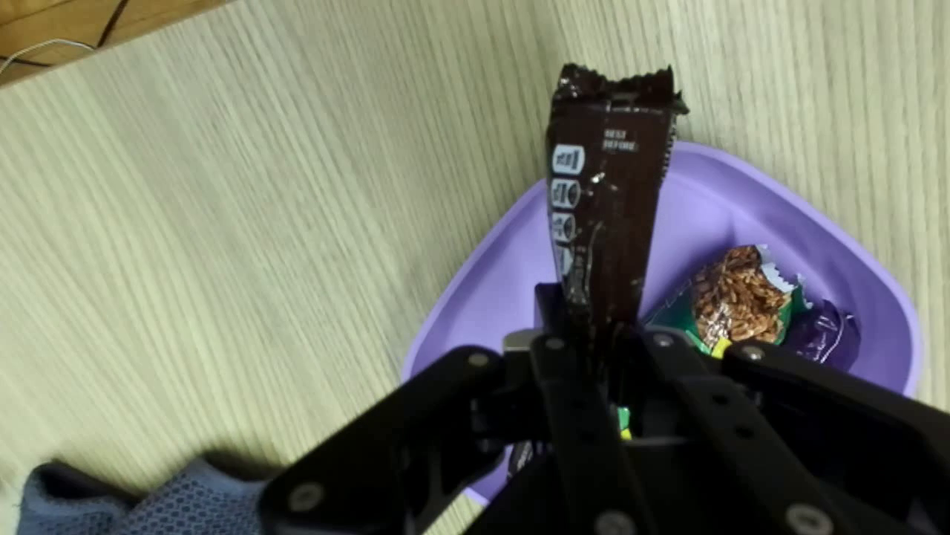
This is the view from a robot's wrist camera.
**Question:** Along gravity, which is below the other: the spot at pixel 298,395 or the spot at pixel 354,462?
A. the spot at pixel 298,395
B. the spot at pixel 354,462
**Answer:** A

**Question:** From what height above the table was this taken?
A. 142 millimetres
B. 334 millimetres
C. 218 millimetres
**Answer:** C

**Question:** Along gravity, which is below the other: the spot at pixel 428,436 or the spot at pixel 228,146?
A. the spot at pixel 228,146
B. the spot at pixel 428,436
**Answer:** A

